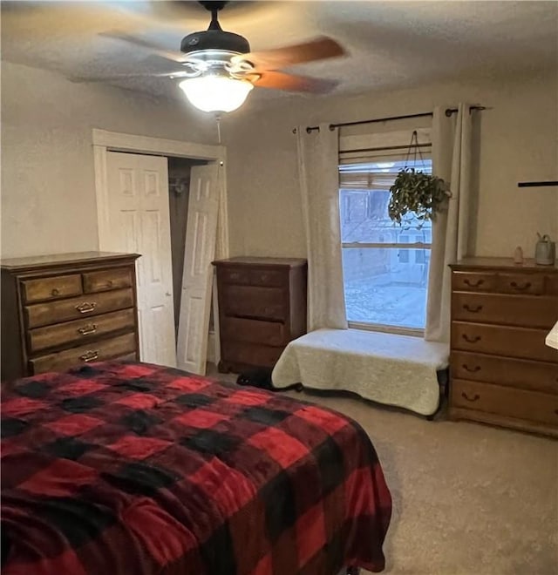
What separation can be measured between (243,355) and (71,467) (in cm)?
331

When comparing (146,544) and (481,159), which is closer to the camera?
(146,544)

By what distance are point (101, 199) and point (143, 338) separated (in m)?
1.18

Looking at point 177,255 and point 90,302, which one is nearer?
point 90,302

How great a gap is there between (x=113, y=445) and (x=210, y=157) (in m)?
3.63

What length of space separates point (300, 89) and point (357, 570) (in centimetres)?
325

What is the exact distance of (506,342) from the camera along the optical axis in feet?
11.5

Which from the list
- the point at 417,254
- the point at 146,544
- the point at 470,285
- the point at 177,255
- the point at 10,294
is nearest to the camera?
the point at 146,544

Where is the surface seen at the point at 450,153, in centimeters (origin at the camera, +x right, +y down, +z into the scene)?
(127, -99, 402)

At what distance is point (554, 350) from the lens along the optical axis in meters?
3.31

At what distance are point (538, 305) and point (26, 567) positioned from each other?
10.2 feet

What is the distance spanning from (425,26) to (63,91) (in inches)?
94.4

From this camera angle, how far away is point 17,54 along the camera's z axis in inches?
124

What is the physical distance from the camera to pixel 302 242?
4914 mm

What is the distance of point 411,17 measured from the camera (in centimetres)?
255

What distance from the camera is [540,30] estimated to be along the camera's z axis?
2.78 metres

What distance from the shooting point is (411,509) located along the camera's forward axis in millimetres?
2715

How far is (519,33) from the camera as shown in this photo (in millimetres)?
2816

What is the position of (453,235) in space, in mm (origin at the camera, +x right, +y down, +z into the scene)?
(1291, -383, 4004)

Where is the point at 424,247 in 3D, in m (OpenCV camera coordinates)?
(1.18, -0.32, 4.42)

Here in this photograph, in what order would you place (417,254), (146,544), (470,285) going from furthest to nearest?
1. (417,254)
2. (470,285)
3. (146,544)

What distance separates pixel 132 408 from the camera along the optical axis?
205 centimetres

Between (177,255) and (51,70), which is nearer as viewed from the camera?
(51,70)
